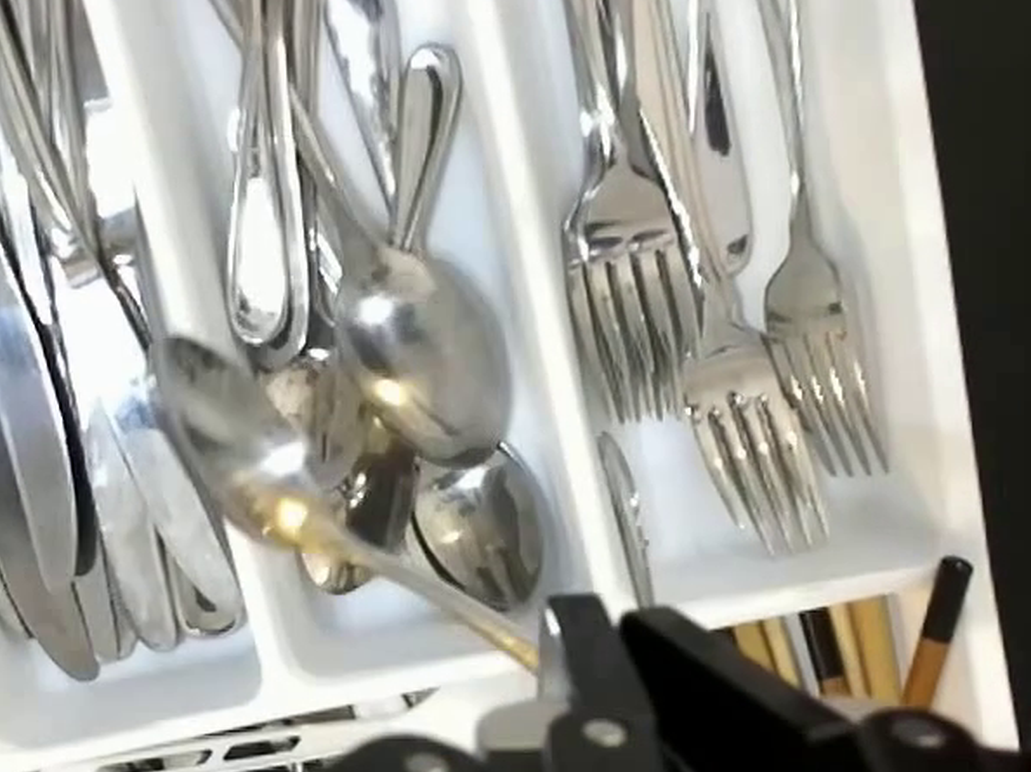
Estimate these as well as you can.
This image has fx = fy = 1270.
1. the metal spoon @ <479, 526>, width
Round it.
0.03 metres wide.
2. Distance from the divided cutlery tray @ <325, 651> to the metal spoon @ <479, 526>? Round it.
I'd say 0.06 metres.
